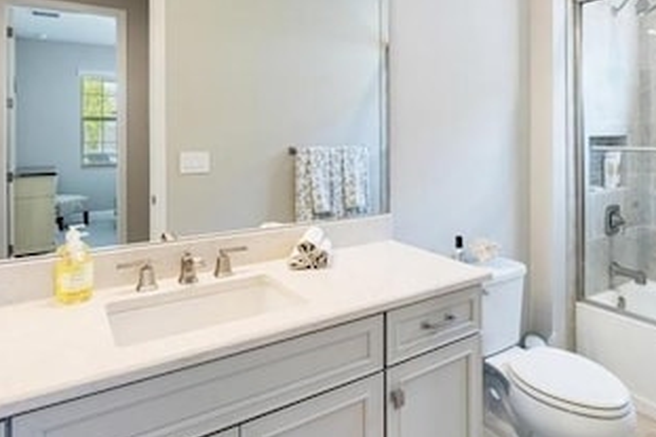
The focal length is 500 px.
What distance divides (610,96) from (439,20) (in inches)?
48.9

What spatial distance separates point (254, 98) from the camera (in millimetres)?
1673

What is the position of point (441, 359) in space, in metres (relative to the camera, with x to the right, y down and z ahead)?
(0.33, 0.38, 1.46)

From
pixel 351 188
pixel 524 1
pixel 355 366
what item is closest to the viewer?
pixel 355 366

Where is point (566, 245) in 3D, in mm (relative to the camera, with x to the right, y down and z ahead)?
(1215, 132, 2436)

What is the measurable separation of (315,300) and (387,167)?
78 cm

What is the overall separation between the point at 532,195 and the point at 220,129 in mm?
1561

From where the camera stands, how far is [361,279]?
1.51 metres

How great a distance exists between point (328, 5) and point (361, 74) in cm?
28

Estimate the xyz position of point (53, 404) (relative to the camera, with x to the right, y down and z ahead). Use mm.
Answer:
(-434, 289, 962)

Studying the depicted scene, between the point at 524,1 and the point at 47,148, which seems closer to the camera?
the point at 47,148

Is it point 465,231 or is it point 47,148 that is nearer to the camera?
point 47,148

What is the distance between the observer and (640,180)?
8.68 feet

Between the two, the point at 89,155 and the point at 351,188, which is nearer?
the point at 89,155

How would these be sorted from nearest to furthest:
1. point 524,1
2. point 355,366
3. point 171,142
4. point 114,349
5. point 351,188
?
point 114,349 → point 355,366 → point 171,142 → point 351,188 → point 524,1

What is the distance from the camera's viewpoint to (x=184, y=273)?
5.01 feet

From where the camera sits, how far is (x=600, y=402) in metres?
1.59

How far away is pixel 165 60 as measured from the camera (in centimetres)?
152

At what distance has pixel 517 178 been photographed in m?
2.34

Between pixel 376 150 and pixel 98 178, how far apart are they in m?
0.93

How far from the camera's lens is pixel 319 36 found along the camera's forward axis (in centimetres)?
175

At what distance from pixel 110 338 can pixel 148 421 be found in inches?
7.8

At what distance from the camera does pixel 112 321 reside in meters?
1.40
